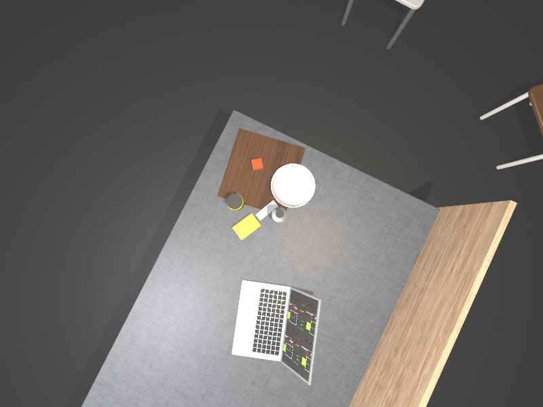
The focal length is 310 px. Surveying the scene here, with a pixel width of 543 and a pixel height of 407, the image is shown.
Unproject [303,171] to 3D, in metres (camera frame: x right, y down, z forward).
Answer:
(0.139, -0.136, 1.341)

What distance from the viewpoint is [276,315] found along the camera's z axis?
1314 mm

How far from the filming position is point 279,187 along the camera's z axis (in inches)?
53.26

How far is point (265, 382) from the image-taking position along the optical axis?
1.309m

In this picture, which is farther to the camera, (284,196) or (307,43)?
(307,43)

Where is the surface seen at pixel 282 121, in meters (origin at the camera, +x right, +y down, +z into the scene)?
(0.082, -0.604, 2.282)

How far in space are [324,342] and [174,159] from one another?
5.286 feet

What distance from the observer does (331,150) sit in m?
2.265

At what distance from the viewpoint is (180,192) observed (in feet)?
7.390

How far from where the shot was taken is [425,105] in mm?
2282

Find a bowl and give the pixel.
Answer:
[292,185]

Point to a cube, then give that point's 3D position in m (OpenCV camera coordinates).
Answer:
(257,164), at (-0.059, -0.166, 1.324)

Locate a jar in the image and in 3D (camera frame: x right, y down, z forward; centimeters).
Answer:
(235, 201), at (-14.4, -0.7, 125.4)

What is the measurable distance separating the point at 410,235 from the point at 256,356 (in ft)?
2.731

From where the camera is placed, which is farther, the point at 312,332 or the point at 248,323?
the point at 248,323

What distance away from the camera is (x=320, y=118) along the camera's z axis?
2.281 metres

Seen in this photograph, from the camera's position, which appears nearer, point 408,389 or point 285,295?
point 408,389

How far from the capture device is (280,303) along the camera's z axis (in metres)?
1.317

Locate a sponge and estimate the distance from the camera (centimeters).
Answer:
[246,226], 131.5 centimeters

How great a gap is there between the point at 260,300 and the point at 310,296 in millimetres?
233

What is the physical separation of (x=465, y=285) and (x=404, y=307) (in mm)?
332
